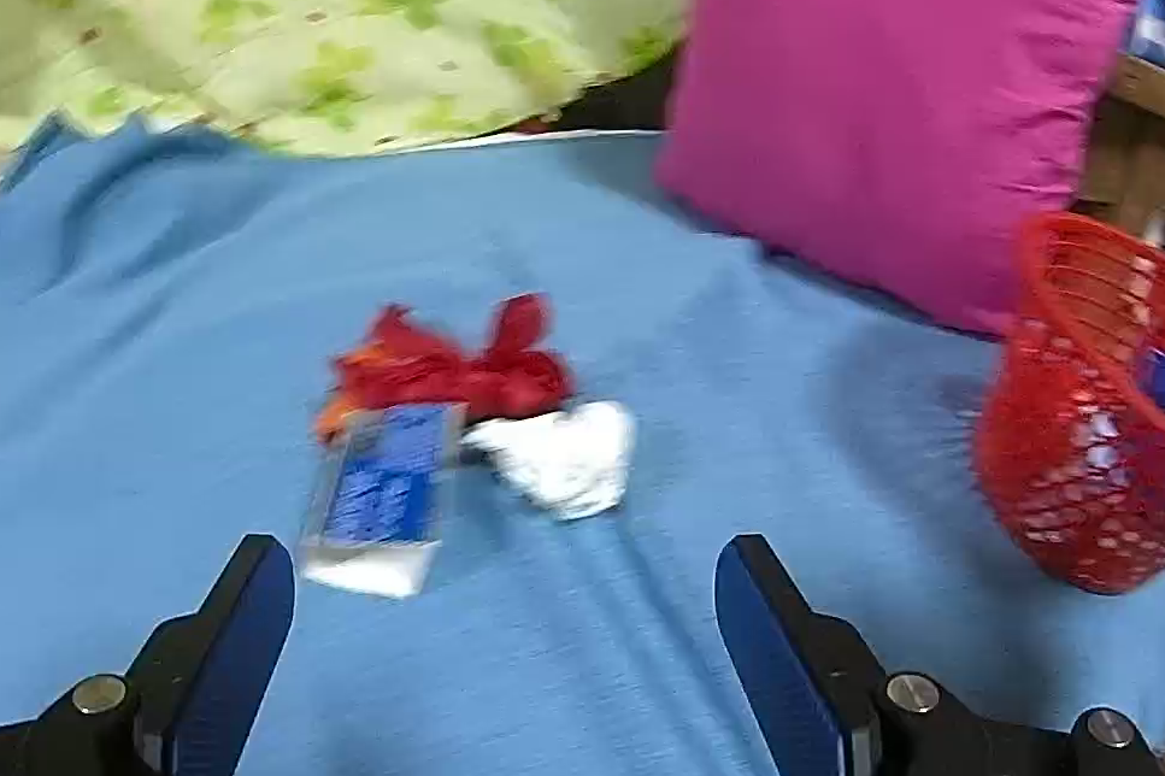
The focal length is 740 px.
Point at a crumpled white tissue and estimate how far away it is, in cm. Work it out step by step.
Position in the image: (562, 456)
Opposite edges: (499, 476), (634, 451)
Size in pixels = sqrt((634 - 499)**2 + (476 - 451)**2) = 137 px
Actual size ~ 6.6 cm
Distance = focal length * actual size / size in pixels = 740 * 6.6 / 137 = 35.6 cm
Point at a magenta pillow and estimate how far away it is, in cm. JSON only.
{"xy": [899, 70], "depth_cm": 43.0}
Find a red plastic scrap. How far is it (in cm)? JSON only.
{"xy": [453, 359], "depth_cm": 40.0}
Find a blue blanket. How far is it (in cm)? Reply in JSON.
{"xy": [212, 395], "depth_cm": 45.0}
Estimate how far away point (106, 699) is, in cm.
7.2
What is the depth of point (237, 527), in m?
0.362
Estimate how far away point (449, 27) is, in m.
0.933
